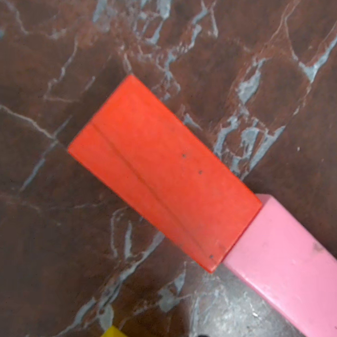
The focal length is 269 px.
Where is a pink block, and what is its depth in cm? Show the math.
Location: (298, 274)
Edges: (270, 305), (323, 246)
Span in the image = √((323 - 270)² + (305 - 246)²) = 79 px
Physical span ≈ 2.8 cm
Depth = focal length · physical span / span in the image = 269 · 2.8 / 79 = 9.5 cm
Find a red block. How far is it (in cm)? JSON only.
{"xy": [166, 170], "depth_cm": 8.6}
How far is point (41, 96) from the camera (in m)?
0.09
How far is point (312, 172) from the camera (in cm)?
11.5
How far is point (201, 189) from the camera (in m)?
0.09
